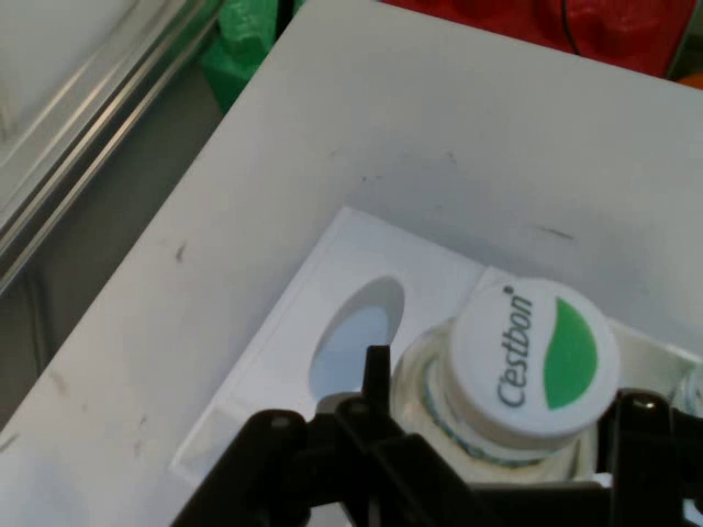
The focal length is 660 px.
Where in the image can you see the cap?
(534,358)

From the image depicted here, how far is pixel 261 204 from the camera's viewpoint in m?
0.538

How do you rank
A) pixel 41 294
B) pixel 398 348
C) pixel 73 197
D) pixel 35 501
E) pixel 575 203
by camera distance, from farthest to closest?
pixel 41 294
pixel 73 197
pixel 575 203
pixel 35 501
pixel 398 348

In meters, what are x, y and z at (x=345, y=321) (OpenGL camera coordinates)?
(-0.004, -0.036, -0.409)

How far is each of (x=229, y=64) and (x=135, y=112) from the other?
115 mm

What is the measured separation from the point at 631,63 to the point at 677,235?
0.434 meters

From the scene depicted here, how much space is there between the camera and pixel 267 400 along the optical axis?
0.382 m

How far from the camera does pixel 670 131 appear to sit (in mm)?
520

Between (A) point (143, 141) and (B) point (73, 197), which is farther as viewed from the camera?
(A) point (143, 141)

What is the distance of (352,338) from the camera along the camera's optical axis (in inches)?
18.32

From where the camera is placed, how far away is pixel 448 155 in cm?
53.7

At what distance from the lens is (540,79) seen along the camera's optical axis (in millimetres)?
559

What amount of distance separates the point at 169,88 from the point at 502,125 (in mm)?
375

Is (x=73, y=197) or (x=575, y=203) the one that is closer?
(x=575, y=203)

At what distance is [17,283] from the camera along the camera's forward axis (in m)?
0.629

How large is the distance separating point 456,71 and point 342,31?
0.117 m

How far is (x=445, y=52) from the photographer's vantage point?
1.924ft

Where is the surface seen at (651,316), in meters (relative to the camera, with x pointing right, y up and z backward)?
(0.204, -0.037, -0.456)
